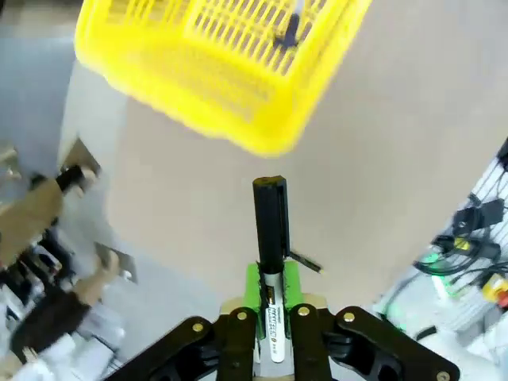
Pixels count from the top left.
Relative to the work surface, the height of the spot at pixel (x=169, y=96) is 18.8 cm.
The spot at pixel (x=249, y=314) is 35.4 cm above the work surface.
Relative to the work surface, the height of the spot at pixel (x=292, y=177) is 0.0 cm.
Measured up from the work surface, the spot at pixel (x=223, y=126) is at 19.0 cm.
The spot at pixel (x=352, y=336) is 36.0 cm above the work surface.
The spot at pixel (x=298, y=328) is 36.0 cm above the work surface.
